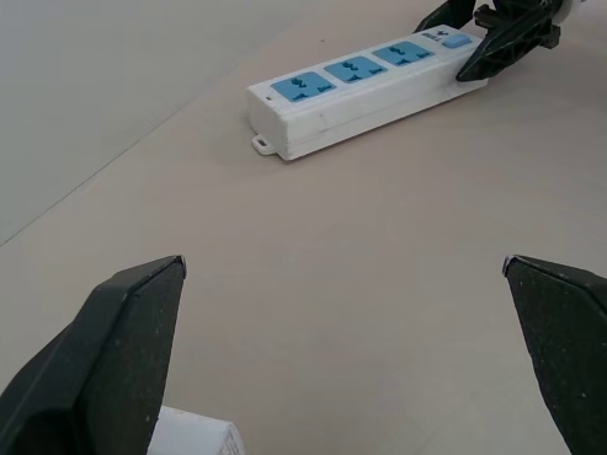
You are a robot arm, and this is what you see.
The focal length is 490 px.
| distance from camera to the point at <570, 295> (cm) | 7.9 |
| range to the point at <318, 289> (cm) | 23.5 |
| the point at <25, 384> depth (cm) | 6.0 |
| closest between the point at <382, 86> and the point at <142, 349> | point at <142, 349> |
